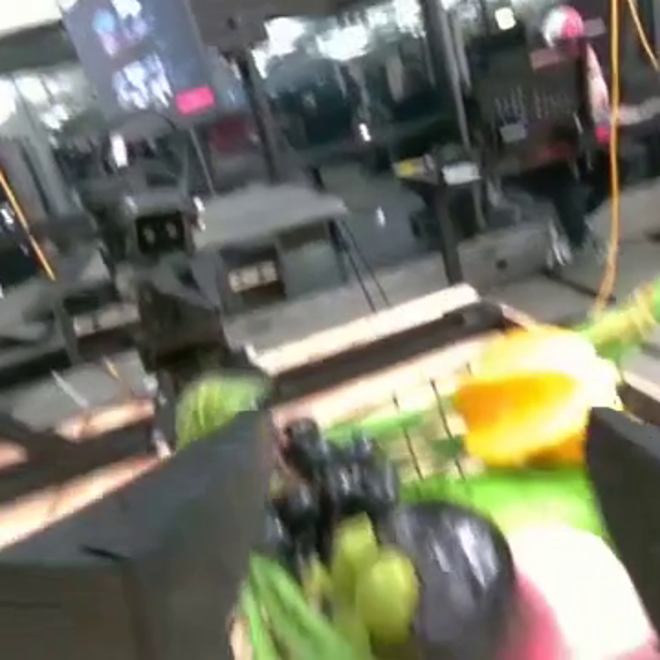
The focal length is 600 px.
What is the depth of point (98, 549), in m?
0.06
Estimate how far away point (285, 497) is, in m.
0.26
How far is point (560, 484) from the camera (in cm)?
29.0
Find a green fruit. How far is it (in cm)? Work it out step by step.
Pixel: (389, 583)
Opposite edges: (356, 589), (417, 602)
Apparent size = √((417 - 356)² + (602 - 589)²) = 62 px
Actual size ≈ 2.0 cm
Distance = focal length × actual size / apparent size = 600 × 2.0 / 62 = 19.4 cm
